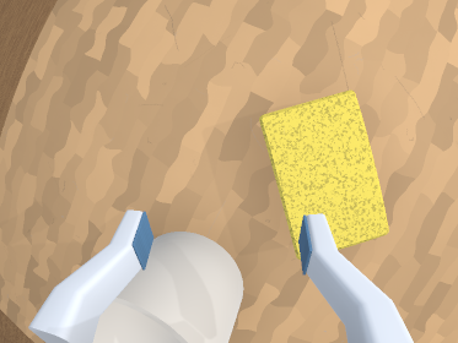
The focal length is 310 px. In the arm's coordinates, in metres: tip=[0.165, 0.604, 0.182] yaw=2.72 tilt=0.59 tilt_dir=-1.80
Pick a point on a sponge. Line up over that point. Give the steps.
Sponge: pixel (326, 168)
Going straight down, the gripper lands at: (249, 192)
Offset right in the image ≈ 0.050 m
Offset up in the image ≈ 0.021 m
Image right, in the arm's axes = (cos(yaw), sin(yaw)) = (cos(2.72), sin(2.72)) = (-0.912, 0.409)
Image up, in the arm's axes = (-sin(yaw), cos(yaw)) = (-0.409, -0.912)
Move = offset right × image right + offset up × image up = 0.050 × (-0.912, 0.409) + 0.021 × (-0.409, -0.912) = (-0.054, 0.001) m
New position = tip + move = (0.165, 0.604) + (-0.054, 0.001) = (0.111, 0.605) m
Distance to move = √((-0.054)² + 0.001²) = 0.054 m
Lined up before moving (within 0.02 m)? 0.054 ≥ 0.02, so no
